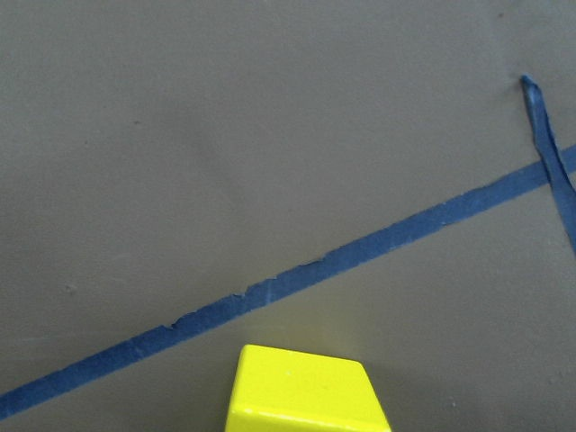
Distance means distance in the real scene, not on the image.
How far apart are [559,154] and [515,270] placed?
4.9 cm

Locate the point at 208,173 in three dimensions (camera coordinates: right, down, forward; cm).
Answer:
(-3.1, -1.8, 16.3)

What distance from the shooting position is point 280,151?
16.2 cm

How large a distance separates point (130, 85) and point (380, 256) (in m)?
0.12

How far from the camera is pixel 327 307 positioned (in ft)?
0.55

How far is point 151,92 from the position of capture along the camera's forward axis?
160mm

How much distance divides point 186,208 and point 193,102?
0.04 metres

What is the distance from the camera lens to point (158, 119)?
0.16 meters

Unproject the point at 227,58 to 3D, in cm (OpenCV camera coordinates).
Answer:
(-2.3, -6.1, 15.9)

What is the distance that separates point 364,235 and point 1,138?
0.14 m

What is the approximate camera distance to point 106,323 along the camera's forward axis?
16.7 cm

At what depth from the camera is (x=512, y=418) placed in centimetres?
17.3

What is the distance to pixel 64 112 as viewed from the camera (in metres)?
0.16

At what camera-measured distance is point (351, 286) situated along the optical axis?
0.17m

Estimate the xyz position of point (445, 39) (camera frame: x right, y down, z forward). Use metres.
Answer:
(0.060, -0.069, 0.160)

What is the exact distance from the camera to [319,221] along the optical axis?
0.17 m

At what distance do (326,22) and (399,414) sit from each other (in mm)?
159

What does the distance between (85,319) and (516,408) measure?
0.18 m
